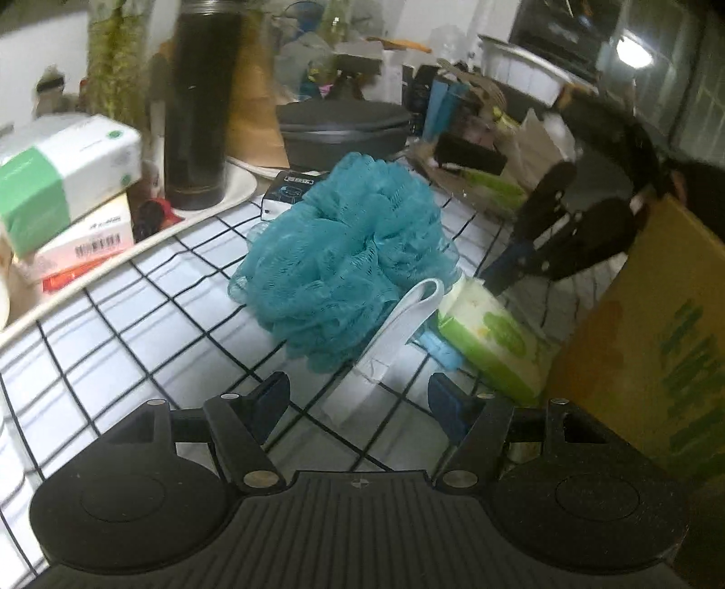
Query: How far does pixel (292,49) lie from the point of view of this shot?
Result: 49.4 centimeters.
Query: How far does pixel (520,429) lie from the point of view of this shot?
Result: 8.6 centimeters.
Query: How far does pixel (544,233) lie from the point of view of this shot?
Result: 26.9 centimeters.
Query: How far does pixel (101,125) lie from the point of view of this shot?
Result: 19.0 centimeters.
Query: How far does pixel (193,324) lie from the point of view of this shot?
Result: 19.8 centimeters.
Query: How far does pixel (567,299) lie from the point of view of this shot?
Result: 32.5 centimeters.
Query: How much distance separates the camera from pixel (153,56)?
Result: Its depth is about 25.4 centimeters.
